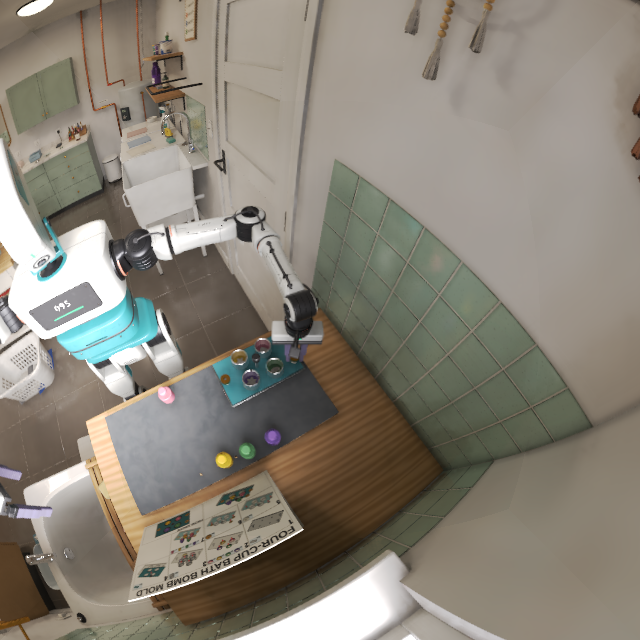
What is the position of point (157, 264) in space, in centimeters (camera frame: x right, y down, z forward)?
(-131.3, -44.9, 197.0)

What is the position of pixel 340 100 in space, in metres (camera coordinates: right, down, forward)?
(0.046, -0.497, 0.496)

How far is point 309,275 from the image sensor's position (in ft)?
3.321

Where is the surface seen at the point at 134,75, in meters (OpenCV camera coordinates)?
(-2.380, -3.137, 2.019)

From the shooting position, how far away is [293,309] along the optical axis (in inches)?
23.18

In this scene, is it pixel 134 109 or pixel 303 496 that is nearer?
pixel 303 496

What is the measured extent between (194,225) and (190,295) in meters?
1.505

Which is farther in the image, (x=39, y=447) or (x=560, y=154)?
(x=39, y=447)

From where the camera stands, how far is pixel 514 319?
1.308 feet

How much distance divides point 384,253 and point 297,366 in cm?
43.1

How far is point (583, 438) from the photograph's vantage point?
0.299m

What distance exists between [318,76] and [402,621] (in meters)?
1.168

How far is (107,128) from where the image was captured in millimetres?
2359

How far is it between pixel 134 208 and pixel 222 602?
6.841ft

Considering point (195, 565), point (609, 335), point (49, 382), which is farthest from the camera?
point (49, 382)

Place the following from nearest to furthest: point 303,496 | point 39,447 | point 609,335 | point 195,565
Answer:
point 609,335 < point 195,565 < point 303,496 < point 39,447

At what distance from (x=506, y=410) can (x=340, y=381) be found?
0.516m

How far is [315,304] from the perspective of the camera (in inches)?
23.61

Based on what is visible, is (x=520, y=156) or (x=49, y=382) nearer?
(x=520, y=156)

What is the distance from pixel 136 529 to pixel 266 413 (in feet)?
1.823

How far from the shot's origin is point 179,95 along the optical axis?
1.449m

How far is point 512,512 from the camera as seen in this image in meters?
0.303

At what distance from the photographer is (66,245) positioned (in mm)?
493
